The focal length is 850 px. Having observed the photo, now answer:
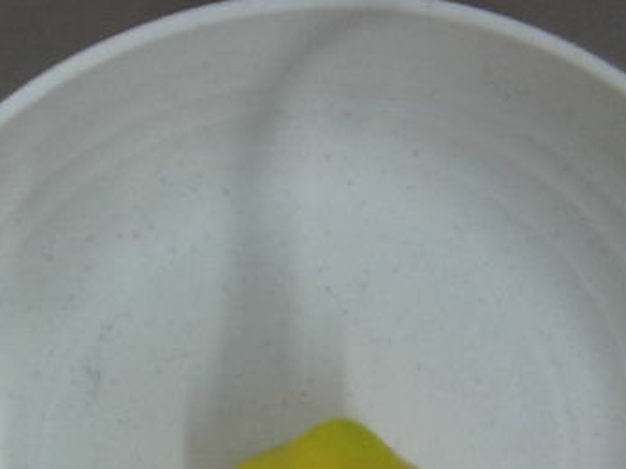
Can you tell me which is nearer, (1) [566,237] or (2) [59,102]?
(2) [59,102]

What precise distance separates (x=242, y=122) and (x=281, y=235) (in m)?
0.024

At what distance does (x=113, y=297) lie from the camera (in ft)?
0.558

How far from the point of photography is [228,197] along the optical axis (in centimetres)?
17.0

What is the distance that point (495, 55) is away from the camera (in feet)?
0.511

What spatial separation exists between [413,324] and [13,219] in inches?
3.32

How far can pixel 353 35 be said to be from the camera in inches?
6.02

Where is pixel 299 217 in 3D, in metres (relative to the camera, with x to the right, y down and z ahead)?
(-0.003, -0.003, 0.173)

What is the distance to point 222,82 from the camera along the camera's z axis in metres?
0.157

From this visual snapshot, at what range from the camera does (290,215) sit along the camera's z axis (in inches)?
6.81

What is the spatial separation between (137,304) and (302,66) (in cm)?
5.8

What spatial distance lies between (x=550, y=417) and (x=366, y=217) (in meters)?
0.060

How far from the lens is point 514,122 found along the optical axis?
168mm

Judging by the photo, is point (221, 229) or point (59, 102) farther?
point (221, 229)

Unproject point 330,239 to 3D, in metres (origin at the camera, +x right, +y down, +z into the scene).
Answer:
(0.003, 0.001, 0.175)

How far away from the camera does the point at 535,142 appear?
0.557ft

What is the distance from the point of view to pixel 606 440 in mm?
189

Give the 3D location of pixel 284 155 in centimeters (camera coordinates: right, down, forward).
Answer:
(-0.6, -1.6, 17.0)

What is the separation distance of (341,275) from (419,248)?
1.7 cm

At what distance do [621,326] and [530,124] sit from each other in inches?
1.92

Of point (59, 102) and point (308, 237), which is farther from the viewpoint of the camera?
point (308, 237)
